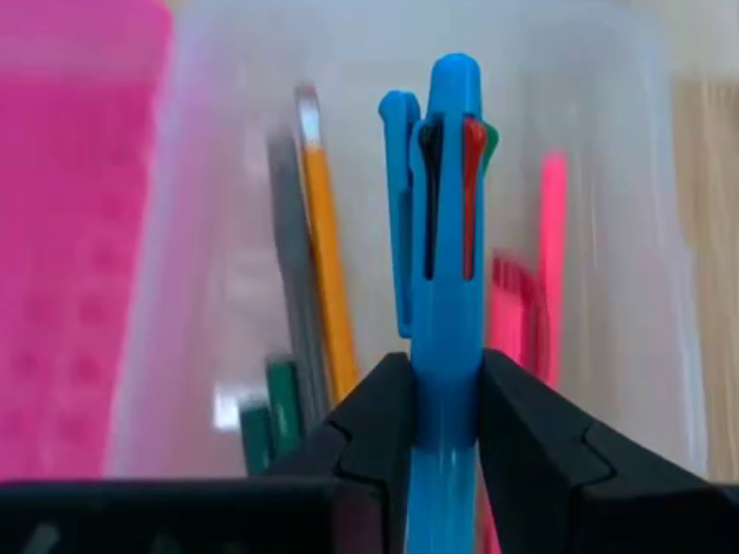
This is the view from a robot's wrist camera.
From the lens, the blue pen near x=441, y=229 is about 0.090 meters away.
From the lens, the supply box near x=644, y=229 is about 0.165 meters away.
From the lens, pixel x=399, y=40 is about 0.174 meters away.
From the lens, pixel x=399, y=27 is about 0.176 meters away.
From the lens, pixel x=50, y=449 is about 0.152 meters away.
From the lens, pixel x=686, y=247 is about 0.163 meters away.
